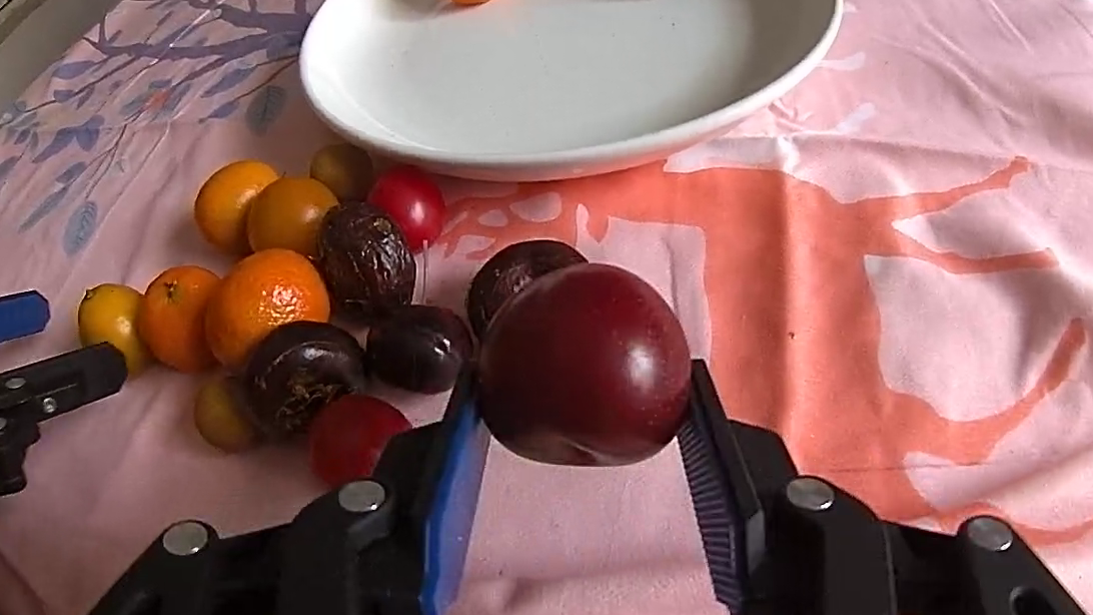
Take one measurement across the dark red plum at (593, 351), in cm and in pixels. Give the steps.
Actual span ≈ 3.9 cm
Endpoints: (475, 366), (686, 341)
Span in pixels = √((686 − 475)² + (366 − 341)²) = 212 px
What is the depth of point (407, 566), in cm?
6.5
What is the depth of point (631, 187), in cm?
22.4
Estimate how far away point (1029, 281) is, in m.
0.168
